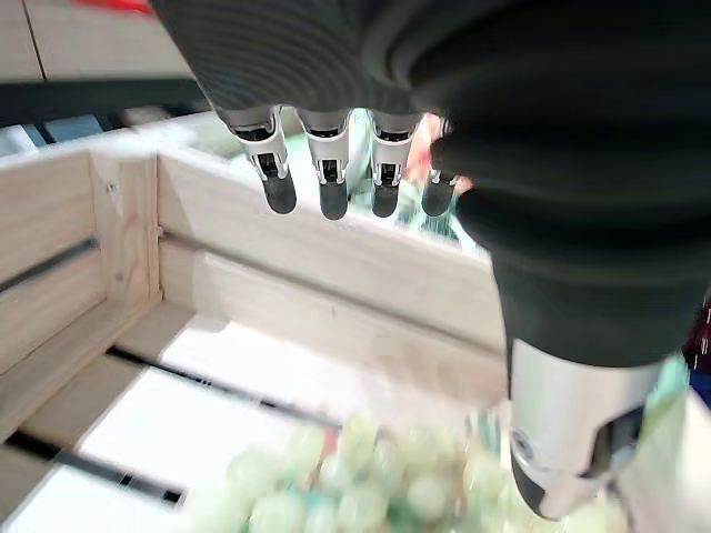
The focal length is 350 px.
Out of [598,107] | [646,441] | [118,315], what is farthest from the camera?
[118,315]

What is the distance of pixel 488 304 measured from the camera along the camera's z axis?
29.8 centimetres

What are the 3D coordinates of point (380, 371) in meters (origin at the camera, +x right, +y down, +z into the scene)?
(0.017, 0.081, 0.337)

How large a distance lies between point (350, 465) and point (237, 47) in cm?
20.7

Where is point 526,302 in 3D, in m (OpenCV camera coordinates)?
(0.034, 0.003, 0.072)

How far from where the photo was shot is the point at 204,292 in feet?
1.080

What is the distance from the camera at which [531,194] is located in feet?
0.199

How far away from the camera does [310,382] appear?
308 mm

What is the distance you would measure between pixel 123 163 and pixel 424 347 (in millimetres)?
282

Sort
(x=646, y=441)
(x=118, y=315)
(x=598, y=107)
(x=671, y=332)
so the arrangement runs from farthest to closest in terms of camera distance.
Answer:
(x=118, y=315)
(x=646, y=441)
(x=671, y=332)
(x=598, y=107)

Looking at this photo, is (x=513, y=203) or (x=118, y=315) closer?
(x=513, y=203)

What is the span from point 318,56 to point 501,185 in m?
0.042

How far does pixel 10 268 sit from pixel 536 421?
0.289 meters

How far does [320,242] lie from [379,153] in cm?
15.3

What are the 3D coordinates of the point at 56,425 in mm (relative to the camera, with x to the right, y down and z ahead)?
(-200, 90, 226)

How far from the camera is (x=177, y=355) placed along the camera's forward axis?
0.964ft

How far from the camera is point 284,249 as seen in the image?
30.1cm

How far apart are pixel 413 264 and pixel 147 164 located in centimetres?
22.4

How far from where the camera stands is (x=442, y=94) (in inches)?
2.37

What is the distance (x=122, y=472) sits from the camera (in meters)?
0.212

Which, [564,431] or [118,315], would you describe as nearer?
[564,431]

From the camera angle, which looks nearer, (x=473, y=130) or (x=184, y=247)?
(x=473, y=130)

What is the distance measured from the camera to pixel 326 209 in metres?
0.178
